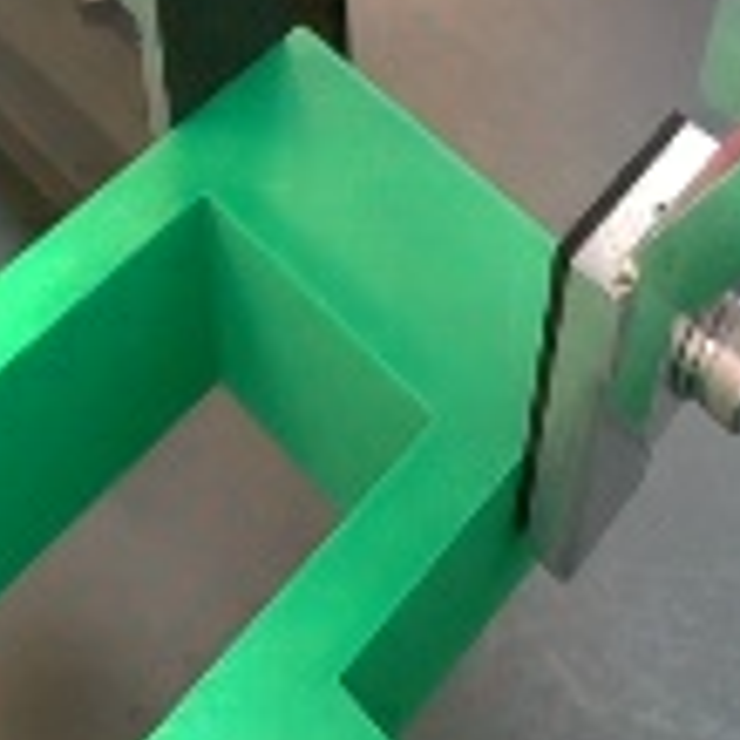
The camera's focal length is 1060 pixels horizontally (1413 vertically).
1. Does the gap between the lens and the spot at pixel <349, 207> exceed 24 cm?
no
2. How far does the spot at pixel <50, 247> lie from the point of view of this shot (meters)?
0.145 m.
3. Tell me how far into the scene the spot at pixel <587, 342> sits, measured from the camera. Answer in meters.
Depth: 0.114 m.
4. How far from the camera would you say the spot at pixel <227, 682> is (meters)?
0.111 m.
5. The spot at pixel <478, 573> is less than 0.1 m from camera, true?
no
